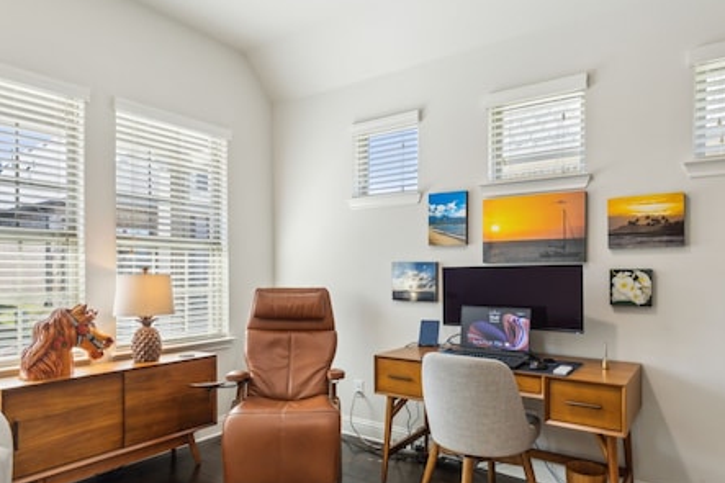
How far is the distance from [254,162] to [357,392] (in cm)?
213

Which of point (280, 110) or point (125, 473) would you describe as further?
point (280, 110)

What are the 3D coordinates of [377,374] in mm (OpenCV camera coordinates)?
(92, 827, 3013)

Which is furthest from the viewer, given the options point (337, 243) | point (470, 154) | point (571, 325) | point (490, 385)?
point (337, 243)

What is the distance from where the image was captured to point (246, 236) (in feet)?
13.8

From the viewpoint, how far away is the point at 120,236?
3347 mm

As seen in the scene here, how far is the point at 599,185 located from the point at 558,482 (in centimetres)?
178

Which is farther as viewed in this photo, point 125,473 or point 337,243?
point 337,243

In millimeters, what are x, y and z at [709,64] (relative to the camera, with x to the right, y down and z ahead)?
(1809, -916, 2587)

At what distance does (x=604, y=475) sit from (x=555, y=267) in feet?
3.62

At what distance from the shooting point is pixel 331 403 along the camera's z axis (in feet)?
9.74

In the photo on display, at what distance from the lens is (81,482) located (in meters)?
2.96

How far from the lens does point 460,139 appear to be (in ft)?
11.1

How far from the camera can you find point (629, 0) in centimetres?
277

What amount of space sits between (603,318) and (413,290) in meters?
1.25

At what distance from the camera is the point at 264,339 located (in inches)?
128

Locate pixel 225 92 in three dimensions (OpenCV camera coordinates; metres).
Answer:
(-1.12, -1.21, 4.06)

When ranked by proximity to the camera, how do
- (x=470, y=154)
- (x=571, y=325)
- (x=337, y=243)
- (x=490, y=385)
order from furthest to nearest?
1. (x=337, y=243)
2. (x=470, y=154)
3. (x=571, y=325)
4. (x=490, y=385)

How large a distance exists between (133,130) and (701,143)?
3491mm

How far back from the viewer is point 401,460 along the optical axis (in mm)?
3302

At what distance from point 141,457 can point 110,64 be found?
2.53 m

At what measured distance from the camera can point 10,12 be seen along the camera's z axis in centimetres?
286

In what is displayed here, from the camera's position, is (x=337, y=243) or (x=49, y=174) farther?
(x=337, y=243)
